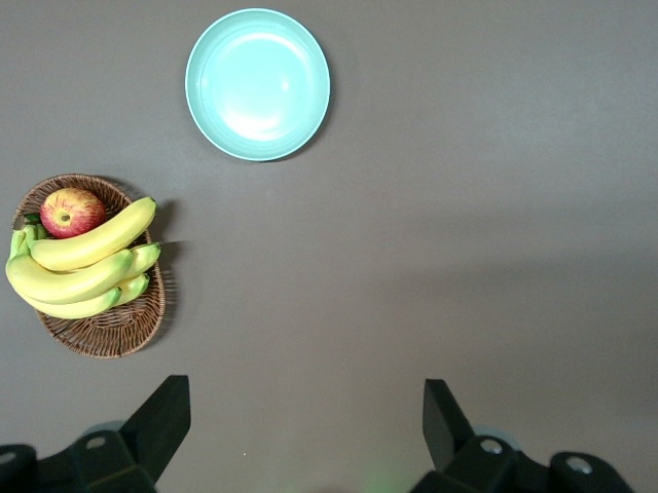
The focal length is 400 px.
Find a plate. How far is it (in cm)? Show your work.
Location: (257, 74)
Edges: (185, 84), (329, 84)
Apparent size = 329 − 185 = 144 px
Physical size ≈ 19.6 cm
Depth = focal length × physical size / apparent size = 400 × 19.6 / 144 = 54.4 cm
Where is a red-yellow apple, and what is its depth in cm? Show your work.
Location: (72, 211)
Edges: (63, 188), (80, 233)
Apparent size = √((80 − 63)² + (233 − 188)²) = 48 px
Physical size ≈ 6.4 cm
Depth = focal length × physical size / apparent size = 400 × 6.4 / 48 = 53.3 cm
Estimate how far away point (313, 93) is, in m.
0.552
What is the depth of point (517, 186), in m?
0.580
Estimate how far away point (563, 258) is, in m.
0.597
